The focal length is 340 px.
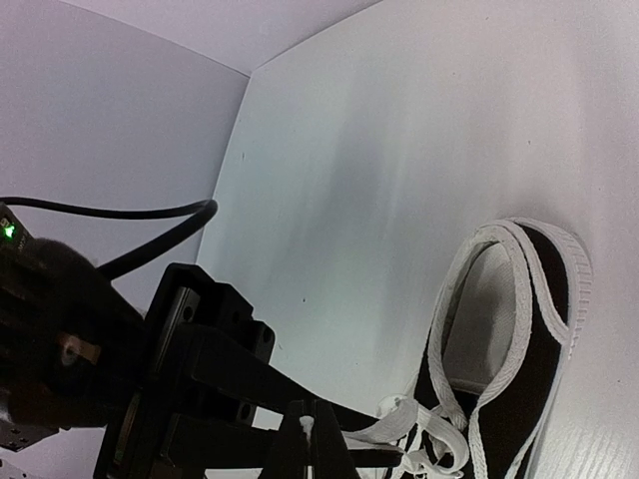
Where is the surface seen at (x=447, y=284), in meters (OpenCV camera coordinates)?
(0.060, 0.020, 0.143)

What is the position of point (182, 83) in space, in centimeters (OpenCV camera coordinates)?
(-24.5, -29.6, 57.0)

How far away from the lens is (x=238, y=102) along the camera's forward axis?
2.107 feet

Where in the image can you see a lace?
[395,421]

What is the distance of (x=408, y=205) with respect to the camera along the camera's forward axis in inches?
10.53

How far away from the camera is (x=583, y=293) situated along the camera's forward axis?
0.132 m

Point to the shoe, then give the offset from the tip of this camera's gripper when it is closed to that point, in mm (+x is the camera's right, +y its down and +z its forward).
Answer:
[529, 400], offset (93, 17, 22)

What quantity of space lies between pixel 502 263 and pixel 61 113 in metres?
0.636

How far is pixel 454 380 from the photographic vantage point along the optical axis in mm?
164

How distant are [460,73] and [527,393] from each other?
246mm

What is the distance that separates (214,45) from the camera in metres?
0.547

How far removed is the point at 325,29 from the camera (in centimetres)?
44.0

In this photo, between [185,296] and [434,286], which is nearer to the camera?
[185,296]

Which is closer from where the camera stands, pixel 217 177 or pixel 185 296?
pixel 185 296

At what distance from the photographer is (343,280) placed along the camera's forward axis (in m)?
0.306

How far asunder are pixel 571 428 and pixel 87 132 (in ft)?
2.274

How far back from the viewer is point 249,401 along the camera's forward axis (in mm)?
105

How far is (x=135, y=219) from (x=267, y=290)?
1.012 ft

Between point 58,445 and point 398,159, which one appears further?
point 58,445
